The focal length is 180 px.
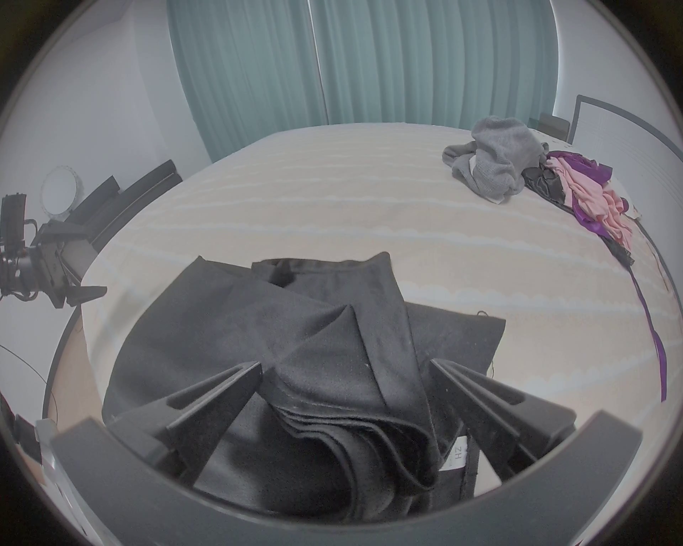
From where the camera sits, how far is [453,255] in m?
0.167

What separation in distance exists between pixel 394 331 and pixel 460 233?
0.491ft

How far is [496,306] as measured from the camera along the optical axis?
0.127 meters

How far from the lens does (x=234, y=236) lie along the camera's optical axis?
23.5 cm

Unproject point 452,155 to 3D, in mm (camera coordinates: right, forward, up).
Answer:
(247, 329, 263)

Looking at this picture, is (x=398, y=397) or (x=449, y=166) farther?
(x=449, y=166)

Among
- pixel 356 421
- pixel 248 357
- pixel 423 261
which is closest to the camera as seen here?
pixel 356 421

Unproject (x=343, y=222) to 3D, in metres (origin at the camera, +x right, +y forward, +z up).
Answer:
(0.003, 0.220, 0.062)

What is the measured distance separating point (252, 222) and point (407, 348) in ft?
0.839

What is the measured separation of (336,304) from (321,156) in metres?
0.447

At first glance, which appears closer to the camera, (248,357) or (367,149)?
(248,357)

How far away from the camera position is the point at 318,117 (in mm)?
1206

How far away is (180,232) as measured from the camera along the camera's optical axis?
0.282 m

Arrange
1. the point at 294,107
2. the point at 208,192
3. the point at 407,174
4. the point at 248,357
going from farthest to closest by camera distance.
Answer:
the point at 294,107
the point at 208,192
the point at 407,174
the point at 248,357

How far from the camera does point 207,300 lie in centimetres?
15.1

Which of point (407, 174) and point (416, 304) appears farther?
point (407, 174)

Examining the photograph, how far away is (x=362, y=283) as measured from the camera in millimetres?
148

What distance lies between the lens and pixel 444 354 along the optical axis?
0.326 ft

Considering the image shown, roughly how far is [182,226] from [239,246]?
0.216 meters

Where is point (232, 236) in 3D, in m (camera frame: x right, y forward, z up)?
(-0.153, 0.235, 0.052)

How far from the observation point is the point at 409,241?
18.6 cm

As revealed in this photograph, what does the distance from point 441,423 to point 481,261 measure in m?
0.152

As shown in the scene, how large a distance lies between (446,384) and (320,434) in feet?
0.232
